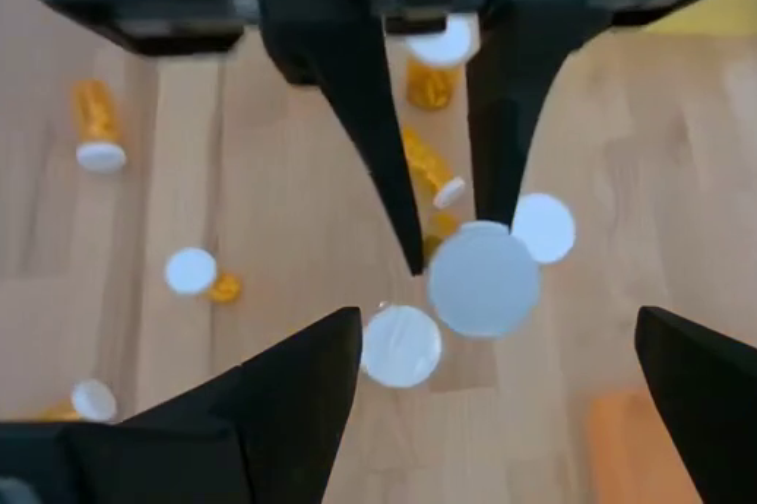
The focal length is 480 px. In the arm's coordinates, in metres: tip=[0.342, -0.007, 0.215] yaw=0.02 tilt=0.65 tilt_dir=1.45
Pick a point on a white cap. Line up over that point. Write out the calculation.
White cap: at (402, 348)
Going straight down, the gripper lands at: (496, 324)
Gap right in the image ~ -0.021 m
Gap up in the image ~ 0.004 m
Image right, in the arm's axes = (cos(yaw), sin(yaw)) = (cos(0.02), sin(0.02)) = (1.000, 0.020)
Image up, in the arm's axes = (-sin(yaw), cos(yaw)) = (-0.020, 1.000)
Move = gap right * image right + gap up * image up = -0.021 * (1.000, 0.020) + 0.004 * (-0.020, 1.000) = (-0.021, 0.004) m
Target = tip + move = (0.342, -0.007) + (-0.021, 0.004) = (0.321, -0.003) m
Length of the move = sqrt((-0.021)**2 + 0.004**2) = 0.021 m
Already lined up (within 0.02 m)? 0.021 >= 0.02, so no
